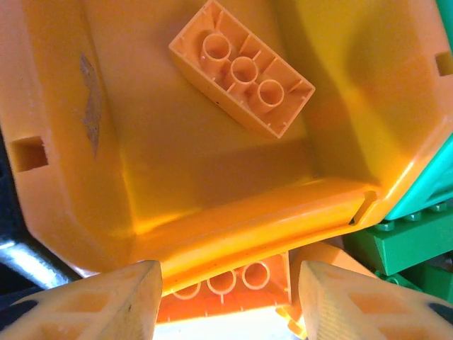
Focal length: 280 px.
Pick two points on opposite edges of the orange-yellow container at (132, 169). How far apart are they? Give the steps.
Real size ≈ 12.3 cm
Opposite edges: (6, 147), (439, 147)
Apparent size = 439 - 6 = 433 px
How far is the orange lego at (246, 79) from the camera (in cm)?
12.9
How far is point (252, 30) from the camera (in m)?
0.150
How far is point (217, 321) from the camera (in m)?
0.143
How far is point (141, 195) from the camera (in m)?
0.136
